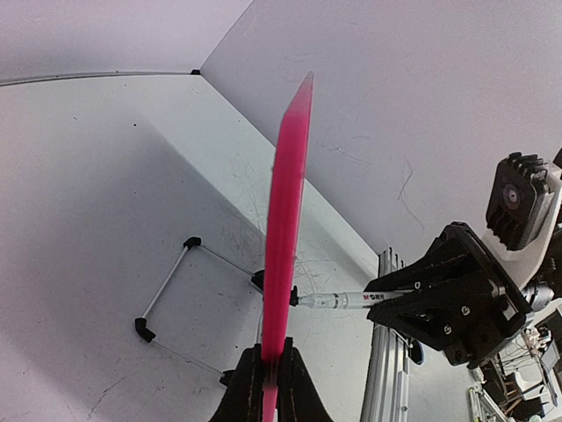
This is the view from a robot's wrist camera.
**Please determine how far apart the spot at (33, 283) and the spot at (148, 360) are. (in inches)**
5.1 in

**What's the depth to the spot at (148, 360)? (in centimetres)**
24.0 cm

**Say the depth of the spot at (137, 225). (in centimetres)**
33.5 cm

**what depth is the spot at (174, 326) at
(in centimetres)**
28.4 cm

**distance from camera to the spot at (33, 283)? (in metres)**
0.204 m

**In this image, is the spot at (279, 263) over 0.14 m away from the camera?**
no

